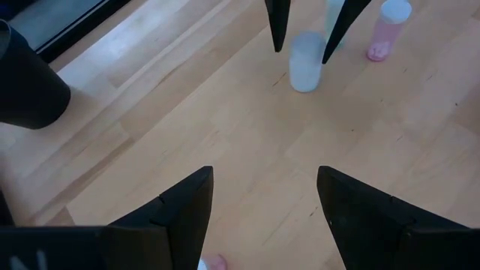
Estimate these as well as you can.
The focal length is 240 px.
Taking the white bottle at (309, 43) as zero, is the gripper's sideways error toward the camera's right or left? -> left
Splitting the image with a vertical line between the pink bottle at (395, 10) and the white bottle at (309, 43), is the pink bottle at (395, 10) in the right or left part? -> right
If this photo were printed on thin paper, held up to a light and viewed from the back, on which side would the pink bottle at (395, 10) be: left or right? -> left
